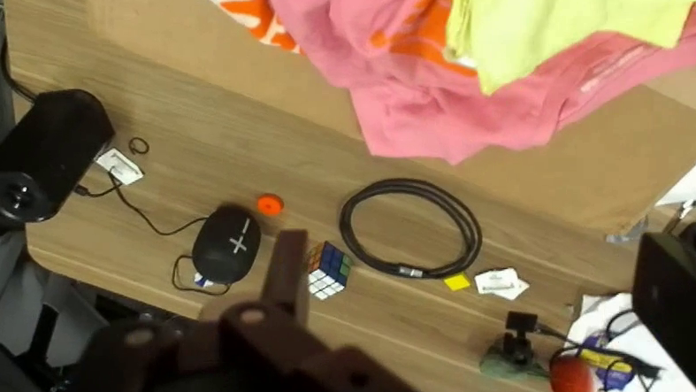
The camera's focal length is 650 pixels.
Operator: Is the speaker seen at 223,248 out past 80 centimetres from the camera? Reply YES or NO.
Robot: YES
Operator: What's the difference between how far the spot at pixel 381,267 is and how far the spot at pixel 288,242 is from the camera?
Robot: 90.6 centimetres
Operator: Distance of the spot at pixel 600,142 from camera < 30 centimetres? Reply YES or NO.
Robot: NO
